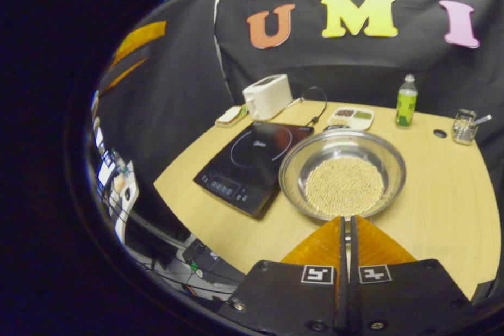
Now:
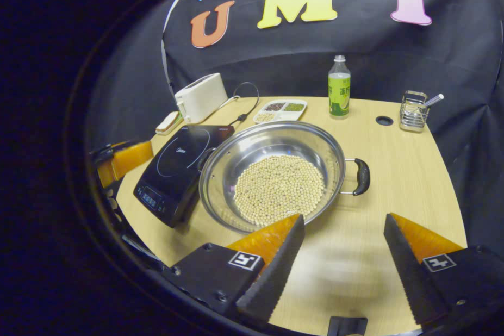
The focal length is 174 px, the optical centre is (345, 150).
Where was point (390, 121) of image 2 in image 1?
[445, 134]
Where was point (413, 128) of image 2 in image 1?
[463, 141]
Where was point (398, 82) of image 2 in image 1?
[450, 98]
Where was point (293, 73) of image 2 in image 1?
[357, 83]
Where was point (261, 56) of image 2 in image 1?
[326, 64]
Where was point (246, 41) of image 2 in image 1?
[310, 47]
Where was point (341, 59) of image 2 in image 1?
[411, 79]
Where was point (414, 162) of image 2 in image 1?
[464, 170]
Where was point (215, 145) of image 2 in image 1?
[294, 143]
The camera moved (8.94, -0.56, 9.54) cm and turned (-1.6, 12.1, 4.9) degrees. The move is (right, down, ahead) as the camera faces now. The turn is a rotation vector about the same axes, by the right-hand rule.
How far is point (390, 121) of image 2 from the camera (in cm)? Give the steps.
Same point in image 1: (445, 134)
Lens distortion: too large to triangulate
Depth ≈ 53.0 cm
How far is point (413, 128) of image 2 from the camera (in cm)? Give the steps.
Same point in image 1: (463, 141)
Lens distortion: too large to triangulate
Depth ≈ 47.6 cm
